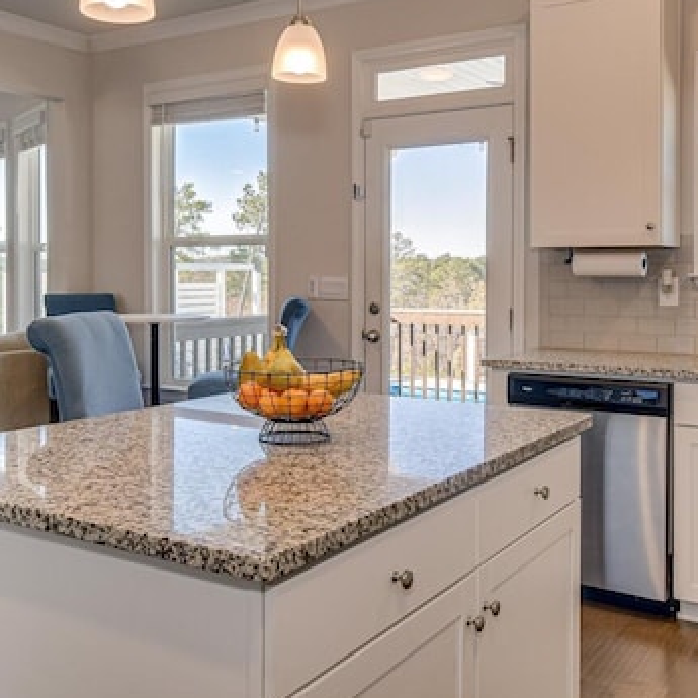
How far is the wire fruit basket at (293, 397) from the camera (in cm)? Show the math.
Endpoints: (224, 375), (363, 368)
Real size ≈ 27.8 cm
Size in the image = √((363 - 224)² + (375 - 368)²) = 139 px
Focal length ≈ 870 px
Distance = focal length × real size / size in the image = 870 × 27.8 / 139 = 174.0 cm
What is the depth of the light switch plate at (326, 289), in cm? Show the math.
Endpoints: (310, 288), (350, 288)
Real size ≈ 21.1 cm
Size in the image = 350 - 310 = 40 px
Distance = focal length × real size / size in the image = 870 × 21.1 / 40 = 458.9 cm
